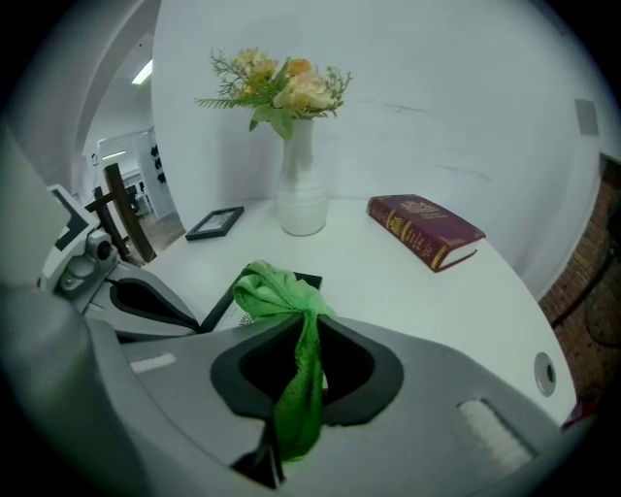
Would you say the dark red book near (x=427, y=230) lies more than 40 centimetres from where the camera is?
No
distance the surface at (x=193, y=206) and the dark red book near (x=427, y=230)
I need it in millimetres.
About 852 millimetres apart.
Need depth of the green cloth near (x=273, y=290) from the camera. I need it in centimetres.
About 11.8 centimetres from the camera.
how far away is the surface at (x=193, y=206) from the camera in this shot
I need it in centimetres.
It's about 57.9 centimetres away.
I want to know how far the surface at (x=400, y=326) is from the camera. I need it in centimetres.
Approximately 13.1 centimetres.
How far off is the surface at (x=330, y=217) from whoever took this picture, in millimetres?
I'd say 346 millimetres.
